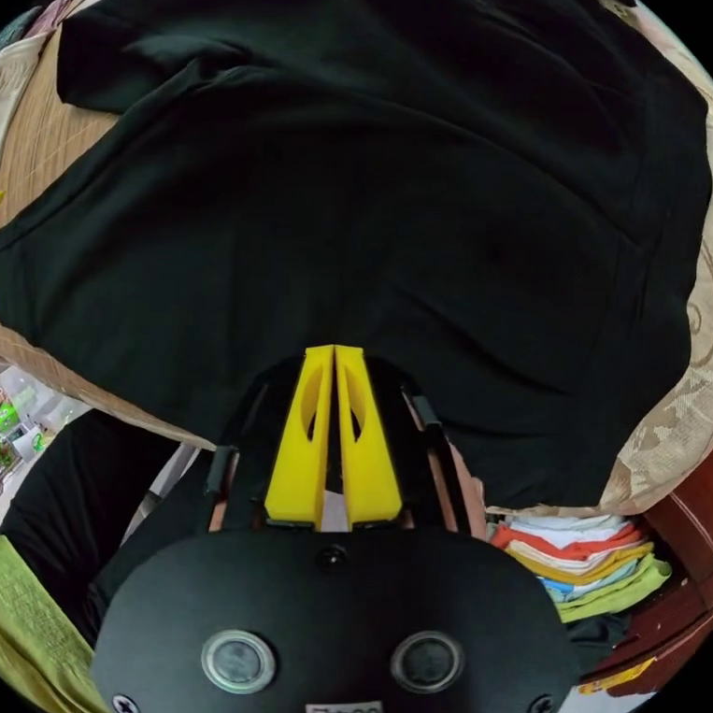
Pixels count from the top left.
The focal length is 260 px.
Which one's nearer, the spot at x=147, y=197 or the spot at x=259, y=491? Reply in plain English.

The nearer one is the spot at x=259, y=491.

Which one's nearer, the spot at x=365, y=246 or the spot at x=148, y=400? Reply in plain English.

The nearer one is the spot at x=365, y=246.

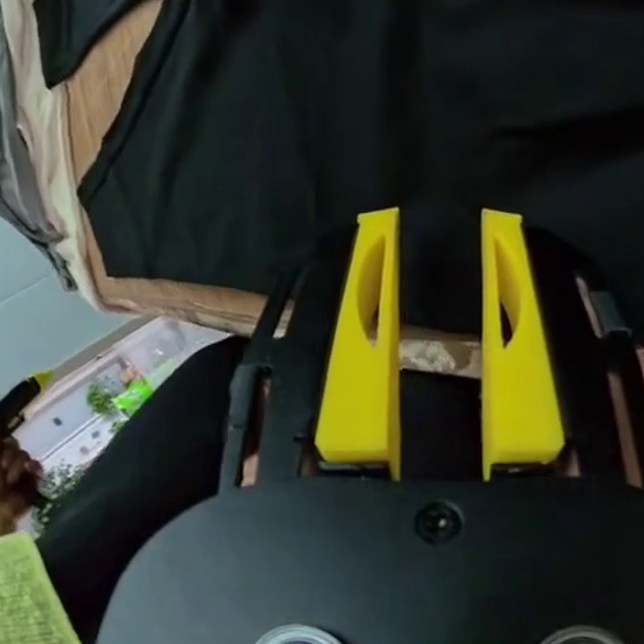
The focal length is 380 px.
Which one's nearer, the spot at x=516, y=33 or the spot at x=590, y=437? Reply in plain English.

The nearer one is the spot at x=590, y=437.

